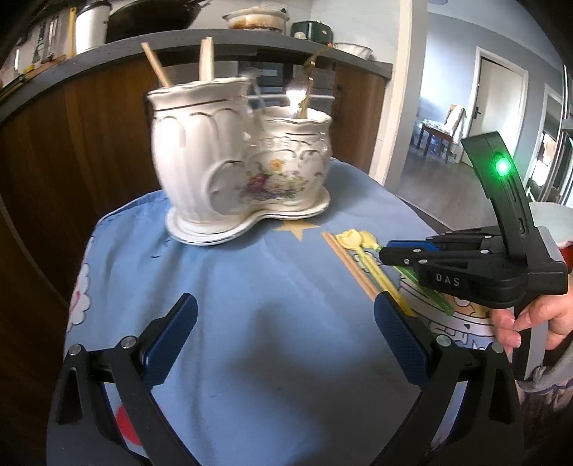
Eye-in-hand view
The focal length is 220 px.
The image puts the white ceramic holder at (233, 169) at a depth of 6.2 inches.
As the crow flies, the surface at (317, 239) to the white ceramic holder at (233, 169) is 4.6 inches.
The camera is separated from the surface at (408, 199) by 54.4 inches.
The distance from the surface at (341, 173) to the surface at (104, 213) is 21.0 inches.
The surface at (211, 259) sits 7.8 inches from the camera.
In the comparison between the surface at (152, 93) and the surface at (317, 239), the closer to the camera is the surface at (152, 93).
The distance between the lens and the surface at (171, 380) is 4.3 inches.
The surface at (341, 173) appears at a camera distance of 13.8 inches.
